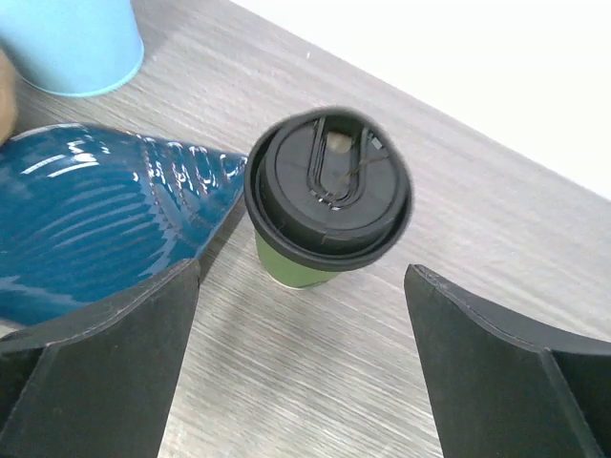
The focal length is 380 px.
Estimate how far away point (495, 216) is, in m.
0.338
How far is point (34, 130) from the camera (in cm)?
25.7
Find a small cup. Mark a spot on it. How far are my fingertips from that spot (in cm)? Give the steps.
Where the fingertips would meet: pixel (299, 273), depth ≈ 14.9 cm
Small cup: pixel (327, 193), depth ≈ 17.7 cm
Ahead = object depth - fingertip depth = 17.7 - 14.9 = 2.8 cm
Right of the fingertips ≈ 1.3 cm
Down from the fingertips ≈ -3.5 cm
Total distance = √(ahead² + right² + down²) = √(2.8² + 1.3² + (-3.5)²) = 4.7 cm
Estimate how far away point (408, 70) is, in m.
0.401
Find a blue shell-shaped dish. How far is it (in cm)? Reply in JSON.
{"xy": [107, 205], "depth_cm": 26.2}
